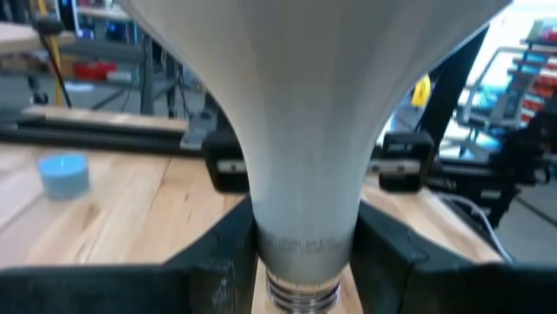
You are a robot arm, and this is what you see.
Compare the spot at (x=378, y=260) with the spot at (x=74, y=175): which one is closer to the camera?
The spot at (x=378, y=260) sits closer.
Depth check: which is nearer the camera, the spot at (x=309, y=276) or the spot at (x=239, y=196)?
The spot at (x=309, y=276) is closer to the camera.
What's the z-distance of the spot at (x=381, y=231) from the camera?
Close to 75 mm.
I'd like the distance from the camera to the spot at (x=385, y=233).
It's about 73 mm away.
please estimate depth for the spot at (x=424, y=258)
Close to 61 mm.
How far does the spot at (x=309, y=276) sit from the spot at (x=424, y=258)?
Approximately 36 mm.
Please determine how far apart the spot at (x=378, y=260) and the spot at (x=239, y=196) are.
Around 336 mm.
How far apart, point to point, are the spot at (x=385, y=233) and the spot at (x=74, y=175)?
Just about 375 mm.
